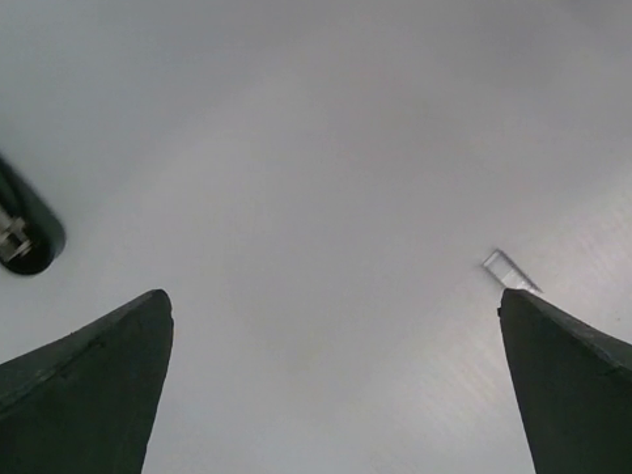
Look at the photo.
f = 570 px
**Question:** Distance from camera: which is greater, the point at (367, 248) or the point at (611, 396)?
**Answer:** The point at (367, 248).

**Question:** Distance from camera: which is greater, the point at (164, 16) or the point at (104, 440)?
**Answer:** The point at (164, 16).

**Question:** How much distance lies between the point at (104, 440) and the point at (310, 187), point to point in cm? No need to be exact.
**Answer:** Around 20 centimeters.

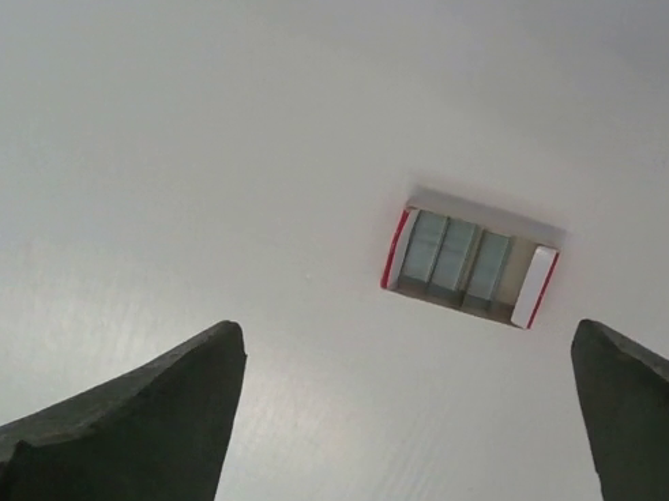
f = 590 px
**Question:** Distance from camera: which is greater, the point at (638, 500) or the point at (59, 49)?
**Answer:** The point at (59, 49).

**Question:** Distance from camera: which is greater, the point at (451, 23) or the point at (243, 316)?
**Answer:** The point at (243, 316).

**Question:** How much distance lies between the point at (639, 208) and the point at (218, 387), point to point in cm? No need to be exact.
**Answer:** Around 19 centimeters.

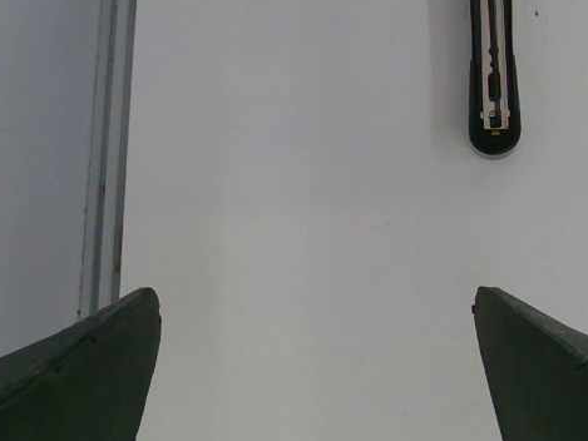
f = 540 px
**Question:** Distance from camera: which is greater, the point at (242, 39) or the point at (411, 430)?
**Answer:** The point at (242, 39).

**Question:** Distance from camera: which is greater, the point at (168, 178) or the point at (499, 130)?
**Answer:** The point at (168, 178).

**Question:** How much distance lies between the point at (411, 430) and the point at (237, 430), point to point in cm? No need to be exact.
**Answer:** Around 11 centimeters.

